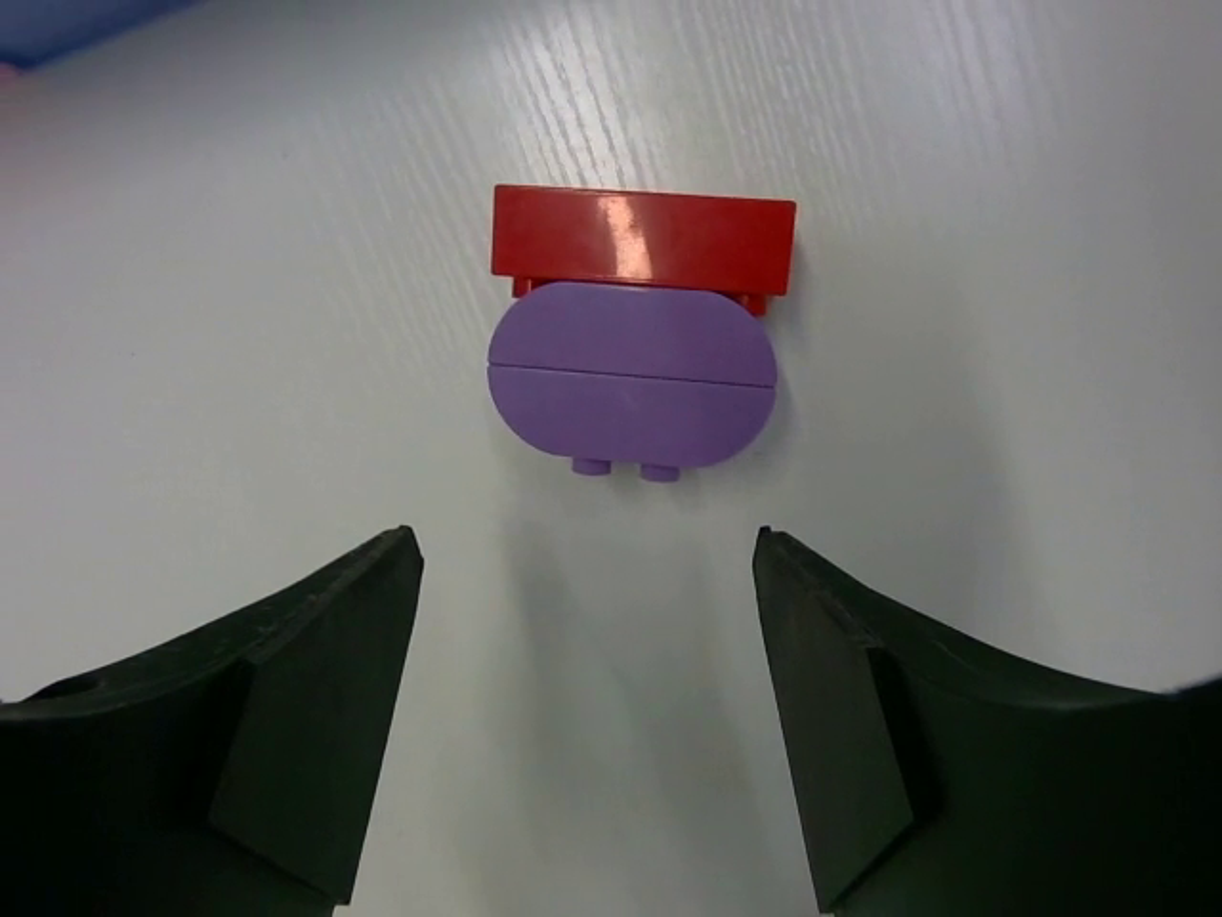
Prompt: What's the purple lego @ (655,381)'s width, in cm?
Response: 3.7 cm.

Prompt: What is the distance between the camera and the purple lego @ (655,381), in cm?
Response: 16.1 cm.

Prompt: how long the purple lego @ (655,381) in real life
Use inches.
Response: 2.4 in.

